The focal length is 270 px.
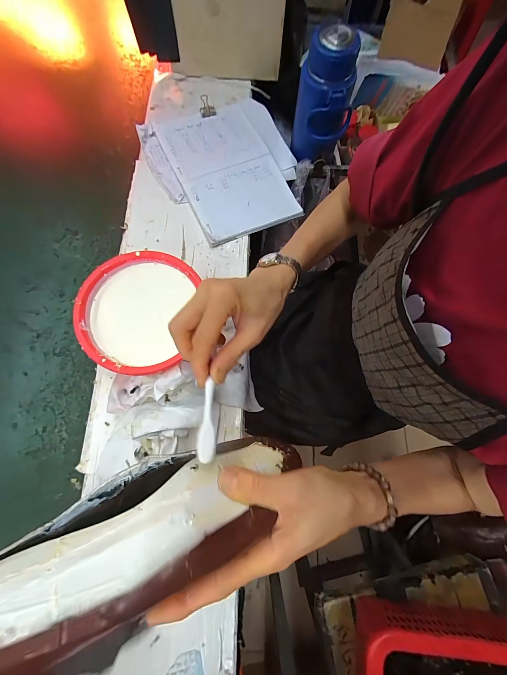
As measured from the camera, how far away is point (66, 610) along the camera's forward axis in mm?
162

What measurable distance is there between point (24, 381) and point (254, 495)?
1.592ft

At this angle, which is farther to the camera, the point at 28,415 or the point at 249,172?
the point at 249,172

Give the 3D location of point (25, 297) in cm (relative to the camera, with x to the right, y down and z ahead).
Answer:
(-42.9, -7.5, 51.2)

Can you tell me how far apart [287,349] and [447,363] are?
0.301m

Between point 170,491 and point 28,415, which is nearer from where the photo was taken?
point 170,491

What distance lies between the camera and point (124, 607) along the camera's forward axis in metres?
0.157

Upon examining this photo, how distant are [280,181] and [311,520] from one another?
606 millimetres

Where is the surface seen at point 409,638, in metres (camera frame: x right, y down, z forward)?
(0.186, 0.360, 0.325)

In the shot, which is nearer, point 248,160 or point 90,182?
point 248,160

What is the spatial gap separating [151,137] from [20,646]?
731 mm

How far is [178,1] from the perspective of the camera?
1.395 ft

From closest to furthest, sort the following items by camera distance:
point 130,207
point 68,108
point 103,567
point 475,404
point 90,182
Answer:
point 103,567
point 475,404
point 130,207
point 68,108
point 90,182

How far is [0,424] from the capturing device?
45.8cm

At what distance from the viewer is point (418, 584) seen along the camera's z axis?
1.518 feet

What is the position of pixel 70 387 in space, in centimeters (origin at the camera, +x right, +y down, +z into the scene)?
(-32.0, 8.7, 47.5)

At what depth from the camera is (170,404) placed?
0.423 m

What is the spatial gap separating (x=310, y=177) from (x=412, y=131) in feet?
1.300

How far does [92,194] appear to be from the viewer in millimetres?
1051

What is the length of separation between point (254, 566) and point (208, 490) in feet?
0.198

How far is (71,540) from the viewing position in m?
0.195

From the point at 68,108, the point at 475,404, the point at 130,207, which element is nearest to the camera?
the point at 475,404

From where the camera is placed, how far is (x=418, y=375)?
236mm
